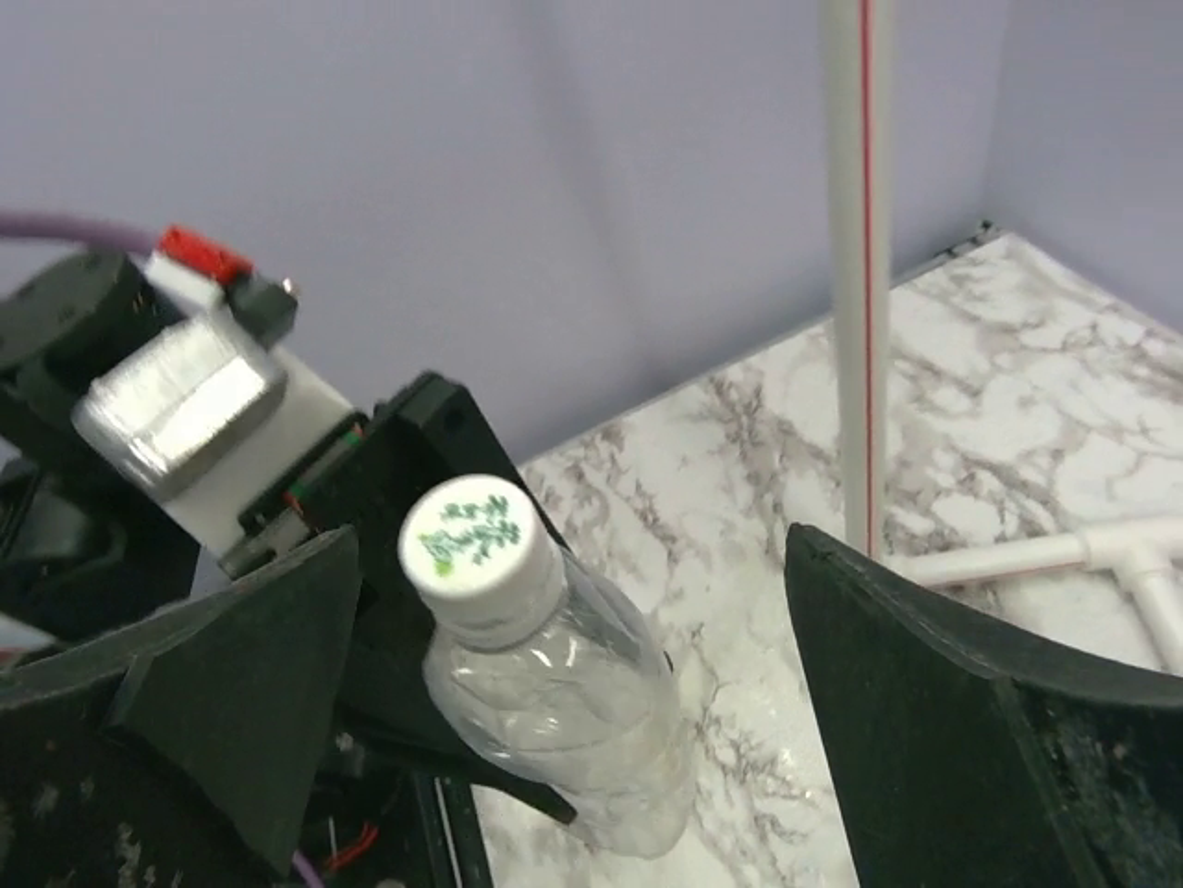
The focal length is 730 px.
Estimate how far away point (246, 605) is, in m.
0.103
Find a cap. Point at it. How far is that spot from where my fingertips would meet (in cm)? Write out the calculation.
Where the fingertips would meet: pixel (568, 544), depth ≈ 14.9 cm
Cap: pixel (477, 554), depth ≈ 14.8 cm
Forward = object depth - fingertip depth = 14.8 - 14.9 = -0.1 cm
Right of the fingertips ≈ -1.9 cm
Down from the fingertips ≈ 0.2 cm
Total distance = √(forward² + right² + down²) = √((-0.1)² + (-1.9)² + 0.2²) = 1.9 cm
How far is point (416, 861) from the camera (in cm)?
53.7
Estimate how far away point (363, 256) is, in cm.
57.8
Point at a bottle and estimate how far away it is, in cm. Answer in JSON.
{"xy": [548, 674], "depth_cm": 17.3}
